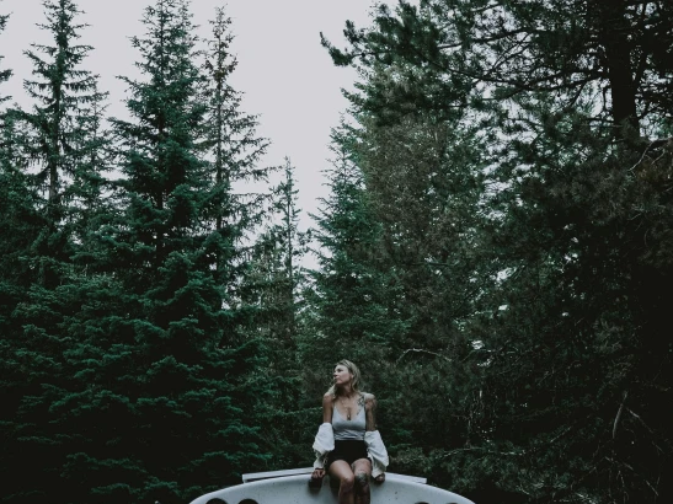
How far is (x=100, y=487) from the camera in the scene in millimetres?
16853

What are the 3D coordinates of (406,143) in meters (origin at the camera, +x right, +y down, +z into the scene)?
(2.27, -3.51, 26.45)

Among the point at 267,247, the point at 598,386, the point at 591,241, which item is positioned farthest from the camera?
the point at 267,247

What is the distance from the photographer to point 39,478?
2165 cm

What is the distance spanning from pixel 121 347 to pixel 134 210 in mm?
3319

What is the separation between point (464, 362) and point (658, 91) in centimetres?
451

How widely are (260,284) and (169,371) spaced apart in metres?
4.07

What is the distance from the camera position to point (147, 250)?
62.4 feet

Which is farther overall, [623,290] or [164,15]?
[164,15]

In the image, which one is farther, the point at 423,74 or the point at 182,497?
the point at 182,497

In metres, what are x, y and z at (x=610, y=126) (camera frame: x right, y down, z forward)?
(3.01, -1.39, 8.89)

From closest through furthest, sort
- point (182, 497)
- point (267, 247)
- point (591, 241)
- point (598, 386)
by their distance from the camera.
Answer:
point (591, 241) → point (598, 386) → point (182, 497) → point (267, 247)

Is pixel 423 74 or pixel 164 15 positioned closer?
pixel 423 74

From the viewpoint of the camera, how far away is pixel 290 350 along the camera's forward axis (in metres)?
28.8

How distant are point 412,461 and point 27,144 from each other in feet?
55.5

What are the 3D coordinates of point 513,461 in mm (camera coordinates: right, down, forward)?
(2581, 3055, 11845)

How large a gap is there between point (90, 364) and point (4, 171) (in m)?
11.0

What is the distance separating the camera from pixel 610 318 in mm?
8886

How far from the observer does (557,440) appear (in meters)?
9.02

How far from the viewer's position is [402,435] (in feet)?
72.2

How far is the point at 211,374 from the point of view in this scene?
18456 millimetres

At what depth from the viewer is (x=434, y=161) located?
23823 millimetres

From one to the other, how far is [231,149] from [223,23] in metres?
6.49
